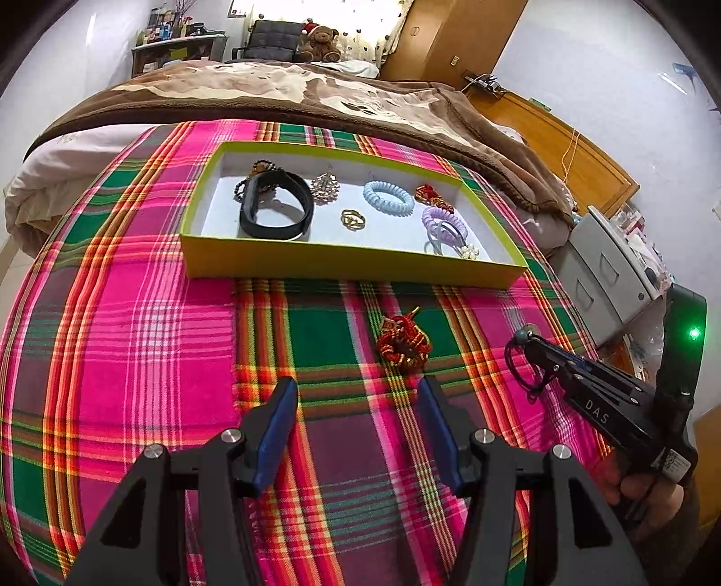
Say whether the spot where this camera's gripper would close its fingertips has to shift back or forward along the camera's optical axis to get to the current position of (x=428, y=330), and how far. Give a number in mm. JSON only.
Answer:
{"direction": "forward", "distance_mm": 52}

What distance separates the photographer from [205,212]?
180mm

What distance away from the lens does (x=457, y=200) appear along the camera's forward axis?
30.7 cm

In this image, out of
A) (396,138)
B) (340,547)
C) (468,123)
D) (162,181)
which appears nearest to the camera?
(340,547)

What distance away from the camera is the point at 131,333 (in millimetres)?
116

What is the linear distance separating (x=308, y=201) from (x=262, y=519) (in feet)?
0.65

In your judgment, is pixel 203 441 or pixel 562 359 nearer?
pixel 203 441

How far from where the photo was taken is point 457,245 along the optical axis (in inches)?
10.01

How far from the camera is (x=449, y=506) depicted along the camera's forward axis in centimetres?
11.5

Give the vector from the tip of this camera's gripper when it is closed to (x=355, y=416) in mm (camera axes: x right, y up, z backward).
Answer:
(0, -19, -4)

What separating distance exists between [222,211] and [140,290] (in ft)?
0.30

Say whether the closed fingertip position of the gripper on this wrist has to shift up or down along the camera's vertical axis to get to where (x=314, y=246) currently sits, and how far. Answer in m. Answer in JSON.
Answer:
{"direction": "up", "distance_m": 0.071}

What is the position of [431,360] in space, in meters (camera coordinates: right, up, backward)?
(0.048, -0.032, -0.170)

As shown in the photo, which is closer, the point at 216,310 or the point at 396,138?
the point at 216,310

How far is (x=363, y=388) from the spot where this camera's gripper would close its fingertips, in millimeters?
17

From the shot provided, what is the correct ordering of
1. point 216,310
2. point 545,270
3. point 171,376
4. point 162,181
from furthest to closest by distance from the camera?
point 545,270 → point 162,181 → point 216,310 → point 171,376

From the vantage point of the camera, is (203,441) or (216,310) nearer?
(203,441)

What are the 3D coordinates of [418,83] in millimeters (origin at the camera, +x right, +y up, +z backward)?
(418, 1523, -1364)

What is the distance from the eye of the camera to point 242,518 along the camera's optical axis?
0.05m

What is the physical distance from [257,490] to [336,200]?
0.23m

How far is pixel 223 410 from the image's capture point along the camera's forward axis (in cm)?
11.5

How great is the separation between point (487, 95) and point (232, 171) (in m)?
2.03

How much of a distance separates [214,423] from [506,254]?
0.28m

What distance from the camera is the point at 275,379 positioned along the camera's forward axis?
0.13 m

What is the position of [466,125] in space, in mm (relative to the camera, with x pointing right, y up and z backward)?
(548, 919, -1070)

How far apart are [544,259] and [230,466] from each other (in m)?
0.42

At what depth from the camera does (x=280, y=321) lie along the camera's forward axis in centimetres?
15.3
